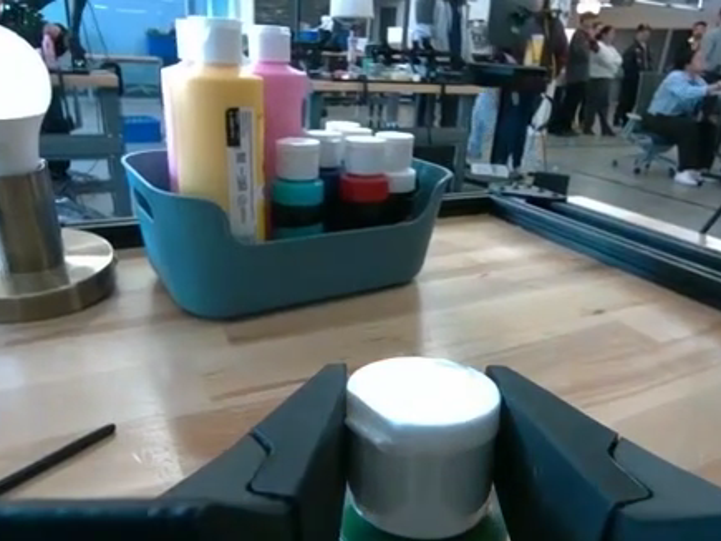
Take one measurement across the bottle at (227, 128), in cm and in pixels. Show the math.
Actual span ≈ 5.4 cm
Edge pixels: (167, 130), (263, 128)
Apparent span = sqrt((263 - 167)^2 + (130 - 128)^2) = 96 px
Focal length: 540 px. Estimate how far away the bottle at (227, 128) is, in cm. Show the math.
Depth = focal length * actual span / apparent span = 540 * 5.4 / 96 = 30.4 cm
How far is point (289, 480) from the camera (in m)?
0.062
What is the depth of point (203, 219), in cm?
29.2
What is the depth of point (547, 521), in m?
0.071
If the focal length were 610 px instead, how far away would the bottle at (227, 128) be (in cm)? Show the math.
Depth = focal length * actual span / apparent span = 610 * 5.4 / 96 = 34.3 cm
